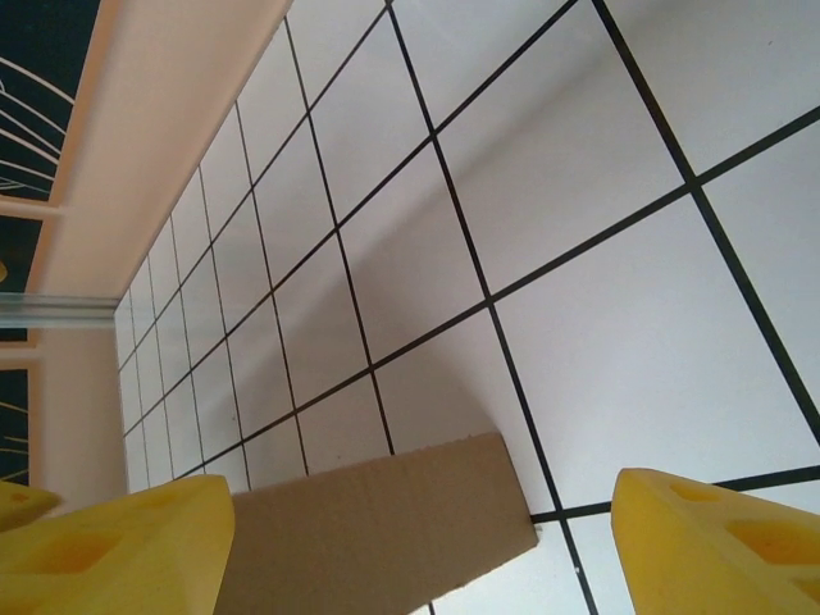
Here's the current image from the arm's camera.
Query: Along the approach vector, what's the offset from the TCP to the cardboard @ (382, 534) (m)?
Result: 0.057 m
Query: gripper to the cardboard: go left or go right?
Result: Left
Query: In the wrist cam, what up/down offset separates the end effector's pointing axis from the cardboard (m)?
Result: 0.078 m down
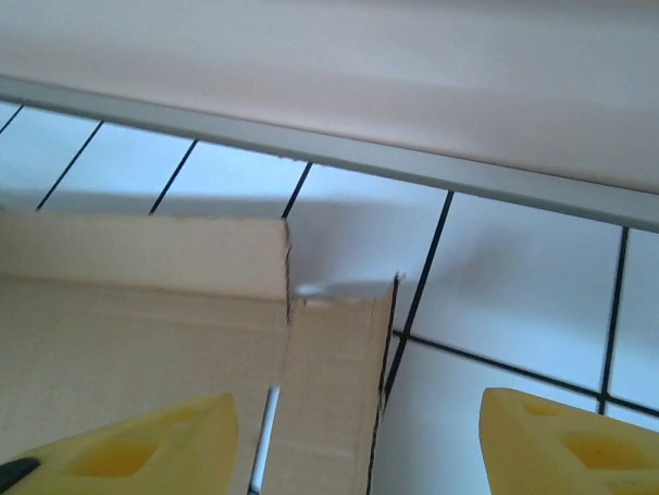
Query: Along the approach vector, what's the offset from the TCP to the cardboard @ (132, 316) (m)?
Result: 0.158 m
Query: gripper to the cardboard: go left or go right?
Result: Left
